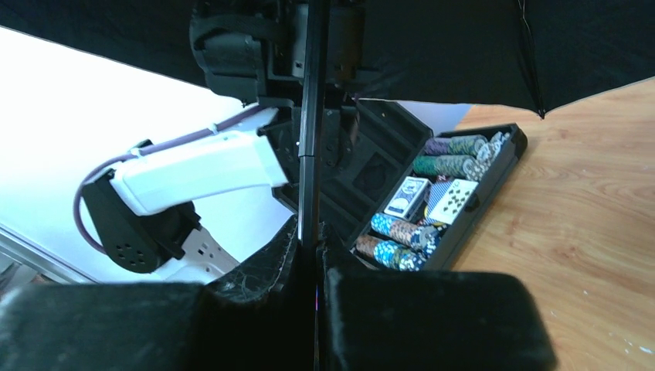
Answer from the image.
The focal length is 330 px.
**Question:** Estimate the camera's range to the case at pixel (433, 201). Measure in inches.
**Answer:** 23.1 inches, roughly.

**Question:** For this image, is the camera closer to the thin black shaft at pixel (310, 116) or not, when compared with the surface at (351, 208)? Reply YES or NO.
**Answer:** YES

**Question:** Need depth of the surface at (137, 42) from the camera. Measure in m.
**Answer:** The surface at (137, 42) sits about 0.233 meters away.

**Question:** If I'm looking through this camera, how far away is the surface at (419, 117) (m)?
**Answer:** The camera is 0.819 meters from the surface at (419, 117).

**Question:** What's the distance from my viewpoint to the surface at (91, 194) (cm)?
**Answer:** Around 33.0 centimeters.

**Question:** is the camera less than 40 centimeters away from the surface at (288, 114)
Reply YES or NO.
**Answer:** YES

